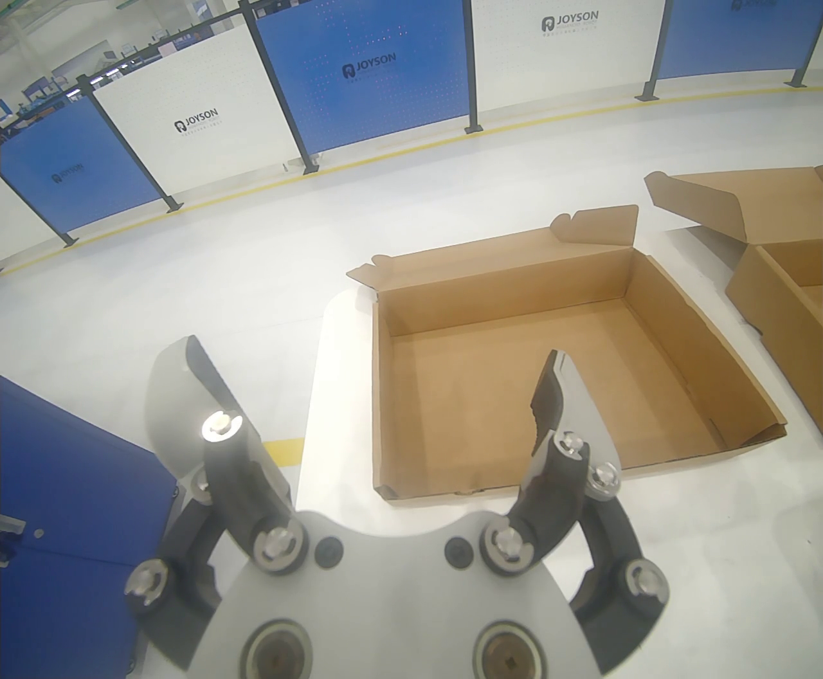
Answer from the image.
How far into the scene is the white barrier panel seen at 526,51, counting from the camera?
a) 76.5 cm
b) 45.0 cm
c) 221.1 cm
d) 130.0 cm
c

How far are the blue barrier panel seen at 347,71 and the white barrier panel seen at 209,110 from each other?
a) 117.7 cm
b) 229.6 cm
a

